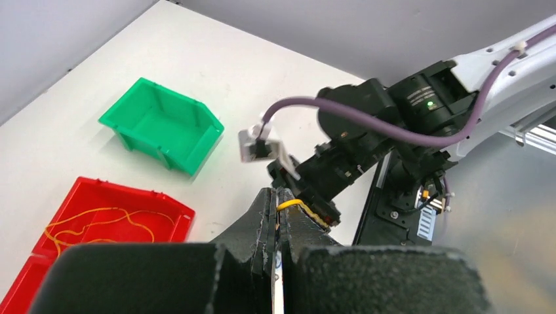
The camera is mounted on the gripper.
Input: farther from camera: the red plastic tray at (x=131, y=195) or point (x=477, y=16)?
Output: point (x=477, y=16)
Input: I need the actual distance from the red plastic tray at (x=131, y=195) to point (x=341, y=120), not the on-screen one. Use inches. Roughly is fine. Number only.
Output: 14
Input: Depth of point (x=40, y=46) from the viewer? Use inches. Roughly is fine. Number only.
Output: 22
